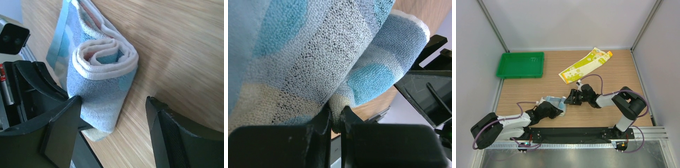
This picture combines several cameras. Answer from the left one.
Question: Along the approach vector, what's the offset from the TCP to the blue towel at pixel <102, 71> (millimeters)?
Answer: about 7 millimeters

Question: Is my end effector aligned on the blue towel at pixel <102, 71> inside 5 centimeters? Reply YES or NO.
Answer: YES

